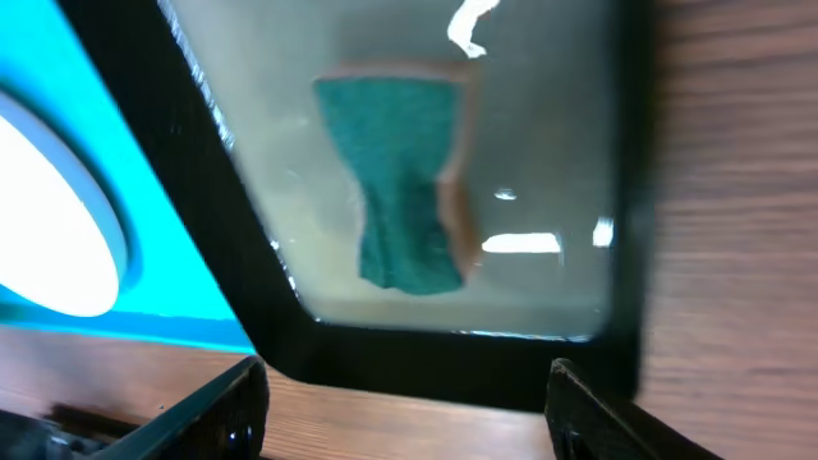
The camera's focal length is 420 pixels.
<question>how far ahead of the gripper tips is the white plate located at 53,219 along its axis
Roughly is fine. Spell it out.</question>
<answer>Nineteen centimetres.</answer>
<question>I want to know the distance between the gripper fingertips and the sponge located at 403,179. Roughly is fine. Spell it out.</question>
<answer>Ten centimetres.</answer>
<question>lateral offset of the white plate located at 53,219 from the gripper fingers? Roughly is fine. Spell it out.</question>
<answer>Twenty-four centimetres to the left.</answer>
